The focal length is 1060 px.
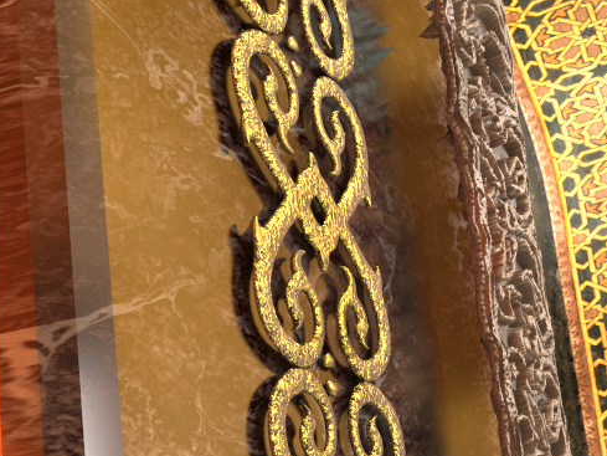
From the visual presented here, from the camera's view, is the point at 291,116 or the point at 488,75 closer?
the point at 291,116

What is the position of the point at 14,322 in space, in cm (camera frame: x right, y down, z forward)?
(-20, 7, 79)

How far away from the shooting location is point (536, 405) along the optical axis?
4.21ft

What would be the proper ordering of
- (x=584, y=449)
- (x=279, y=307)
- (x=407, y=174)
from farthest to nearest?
(x=584, y=449)
(x=407, y=174)
(x=279, y=307)

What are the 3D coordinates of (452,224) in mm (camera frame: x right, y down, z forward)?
(197, -6, 1425)

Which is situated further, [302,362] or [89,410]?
[302,362]

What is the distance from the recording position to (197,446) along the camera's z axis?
0.85m

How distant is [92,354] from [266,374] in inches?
8.3

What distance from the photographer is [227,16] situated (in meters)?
1.08

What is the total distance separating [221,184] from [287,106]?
177 mm

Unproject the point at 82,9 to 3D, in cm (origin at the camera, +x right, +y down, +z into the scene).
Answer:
(-17, -17, 90)

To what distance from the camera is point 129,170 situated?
88 centimetres

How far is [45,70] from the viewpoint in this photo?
857 millimetres

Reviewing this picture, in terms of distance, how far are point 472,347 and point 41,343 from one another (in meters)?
0.72

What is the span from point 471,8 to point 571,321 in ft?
12.8

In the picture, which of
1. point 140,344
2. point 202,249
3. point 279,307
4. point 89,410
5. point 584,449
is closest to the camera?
point 89,410

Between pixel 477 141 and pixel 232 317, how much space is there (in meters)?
0.49

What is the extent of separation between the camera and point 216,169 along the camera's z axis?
3.24ft

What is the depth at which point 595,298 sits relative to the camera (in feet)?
16.5

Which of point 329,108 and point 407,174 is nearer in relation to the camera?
point 329,108

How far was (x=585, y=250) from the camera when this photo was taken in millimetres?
5129

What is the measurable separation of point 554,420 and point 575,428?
12.7ft

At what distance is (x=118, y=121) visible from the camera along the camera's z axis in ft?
2.92
